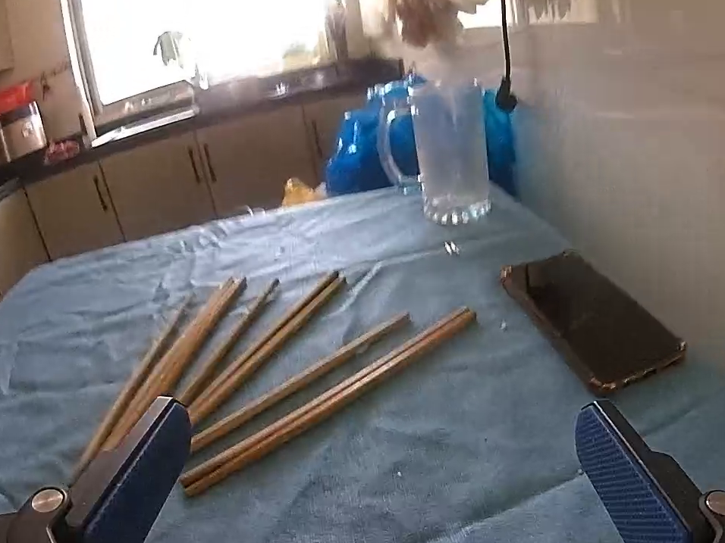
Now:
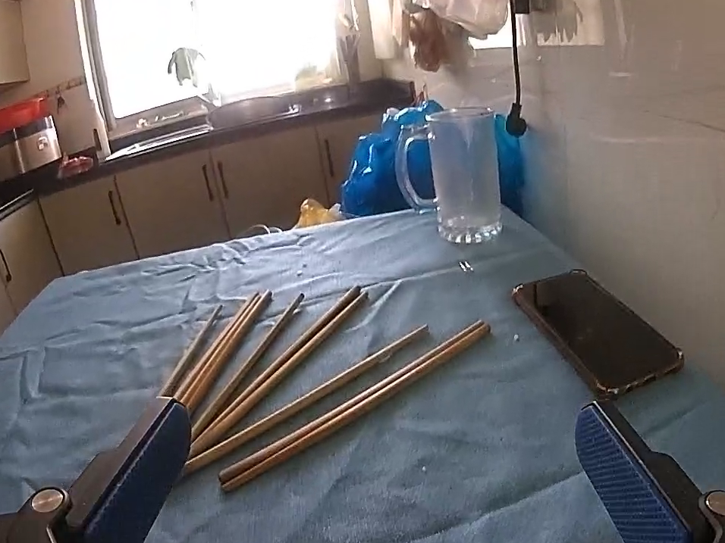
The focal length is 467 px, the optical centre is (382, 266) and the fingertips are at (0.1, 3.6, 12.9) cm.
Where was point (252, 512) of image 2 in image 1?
[215, 520]
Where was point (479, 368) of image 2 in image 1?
[464, 360]
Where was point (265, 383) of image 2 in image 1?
[234, 377]
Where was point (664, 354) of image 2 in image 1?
[665, 345]
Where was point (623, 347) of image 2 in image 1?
[621, 336]
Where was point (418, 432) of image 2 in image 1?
[394, 431]
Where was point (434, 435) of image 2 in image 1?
[413, 436]
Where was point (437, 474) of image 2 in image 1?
[414, 480]
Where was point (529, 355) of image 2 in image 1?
[518, 345]
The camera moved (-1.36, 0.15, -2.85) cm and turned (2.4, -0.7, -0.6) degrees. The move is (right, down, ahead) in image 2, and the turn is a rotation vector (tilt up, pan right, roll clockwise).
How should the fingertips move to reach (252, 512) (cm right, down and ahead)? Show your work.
Match in image 1: (215, 520)
Lens distortion: too large to triangulate
Depth ≈ 23.5 cm
Right of the camera ≈ -7.5 cm
Down from the camera ≈ 14.2 cm
From the fingertips = (right, down, depth) - fingertips = (-7.5, 14.2, 23.5) - (0.1, 3.6, 12.9) = (-7.6, 10.6, 10.6) cm
Between the fingers? no
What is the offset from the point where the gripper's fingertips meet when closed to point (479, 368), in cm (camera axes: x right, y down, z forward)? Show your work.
Match in image 1: (464, 360)
Lens distortion: too large to triangulate
Depth ≈ 33.4 cm
Right of the camera ≈ 7.2 cm
Down from the camera ≈ 7.5 cm
From the fingertips = (right, down, depth) - fingertips = (7.2, 7.5, 33.4) - (0.1, 3.6, 12.9) = (7.1, 3.9, 20.5) cm
Between the fingers? no
